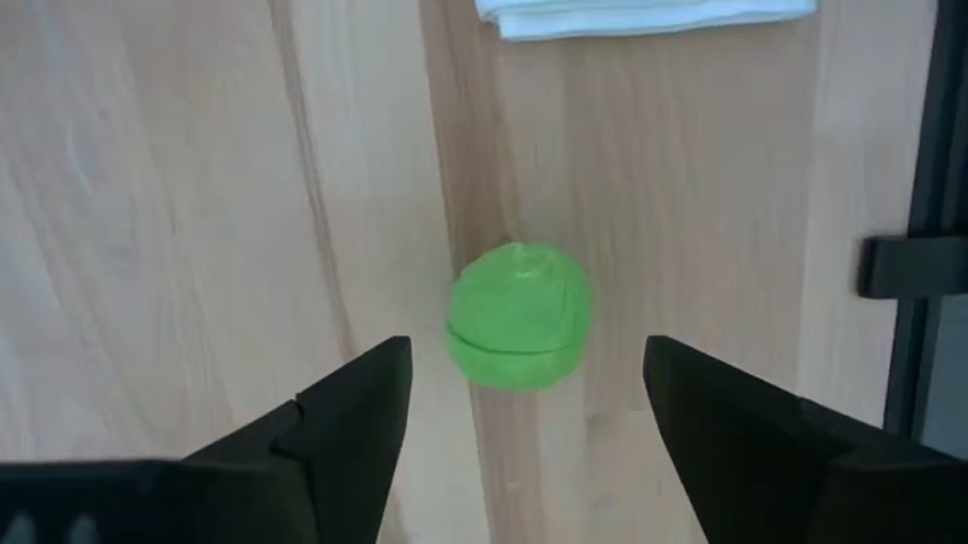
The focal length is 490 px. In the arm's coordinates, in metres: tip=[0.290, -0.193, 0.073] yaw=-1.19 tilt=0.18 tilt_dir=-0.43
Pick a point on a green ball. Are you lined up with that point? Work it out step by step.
Green ball: pixel (518, 319)
Going straight down, the gripper lands at: (506, 313)
Offset right in the image: about 0.004 m
Offset up in the image: about -0.001 m
Image right, in the arm's axes = (cos(yaw), sin(yaw)) = (cos(-1.19), sin(-1.19)) = (0.372, -0.928)
Image up, in the arm's axes = (-sin(yaw), cos(yaw)) = (0.928, 0.372)
Move = offset right * image right + offset up * image up = 0.004 * (0.372, -0.928) + (-0.001) * (0.928, 0.372) = (0.001, -0.004) m
New position = tip + move = (0.290, -0.193) + (0.001, -0.004) = (0.291, -0.197) m
Length of the move = sqrt(0.001^2 + (-0.004)^2) = 0.004 m
Lined up (within 0.02 m)? 0.004 < 0.02, so yes
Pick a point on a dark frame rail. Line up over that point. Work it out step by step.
Dark frame rail: pixel (918, 272)
Going straight down, the gripper lands at: (506, 313)
Offset right in the image: about 0.165 m
Offset up in the image: about 0.002 m
Image right, in the arm's axes = (cos(yaw), sin(yaw)) = (cos(-1.19), sin(-1.19)) = (0.372, -0.928)
Image up, in the arm's axes = (-sin(yaw), cos(yaw)) = (0.928, 0.372)
Move = offset right * image right + offset up * image up = 0.165 * (0.372, -0.928) + 0.002 * (0.928, 0.372) = (0.063, -0.152) m
New position = tip + move = (0.290, -0.193) + (0.063, -0.152) = (0.353, -0.345) m
Length of the move = sqrt(0.063^2 + (-0.152)^2) = 0.165 m
Lined up before the move (within 0.02 m)? 0.165 >= 0.02, so no
